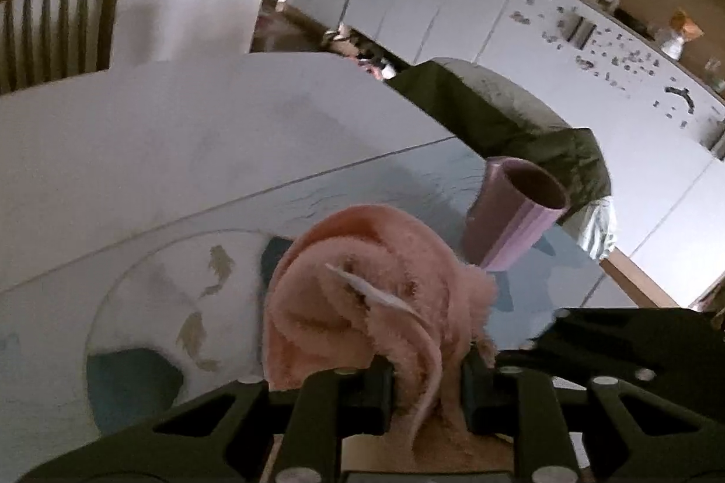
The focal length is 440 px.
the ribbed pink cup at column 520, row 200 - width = 8 cm
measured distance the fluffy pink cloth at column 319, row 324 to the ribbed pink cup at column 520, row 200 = 27 cm
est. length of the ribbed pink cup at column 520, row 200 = 12 cm
